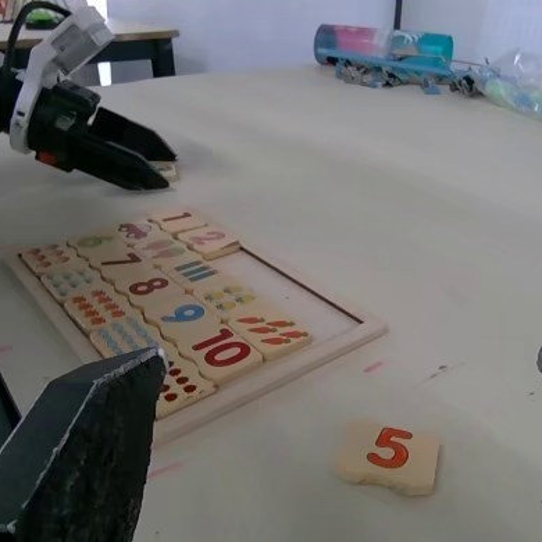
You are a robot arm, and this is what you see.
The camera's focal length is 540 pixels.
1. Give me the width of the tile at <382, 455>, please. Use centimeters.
3 centimeters wide.
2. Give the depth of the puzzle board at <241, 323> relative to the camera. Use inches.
Somewhere near 11 inches.
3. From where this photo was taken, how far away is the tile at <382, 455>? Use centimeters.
Close to 20 centimeters.
